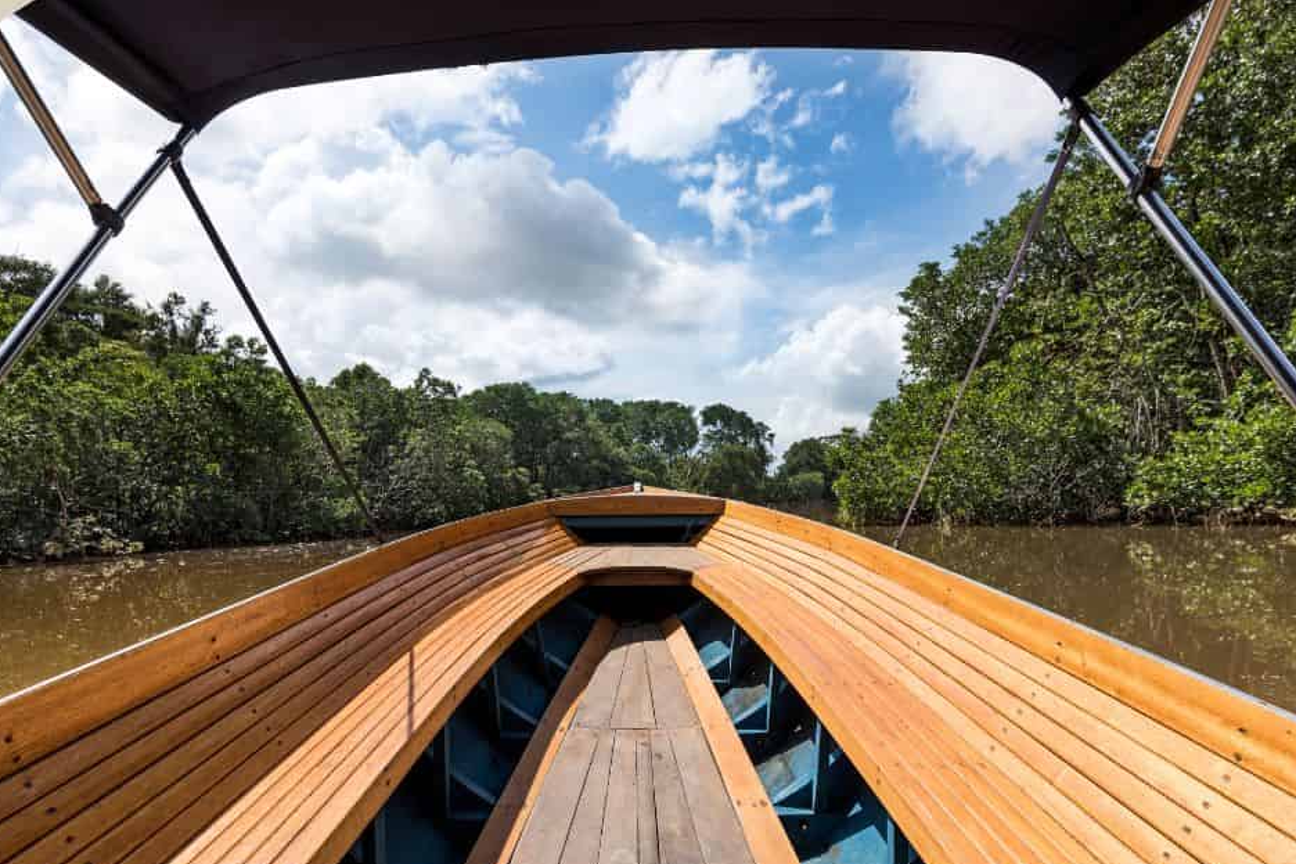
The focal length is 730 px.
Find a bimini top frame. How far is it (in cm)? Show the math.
Position in the image: (593, 10)
Edge pixels: (11, 79), (1209, 45)
Size in pixels = √((1209 - 11)² + (79 - 45)²) = 1198 px
Physical size ≈ 161.9 cm
Distance = focal length · physical size / size in pixels = 730 · 161.9 / 1198 = 98.7 cm
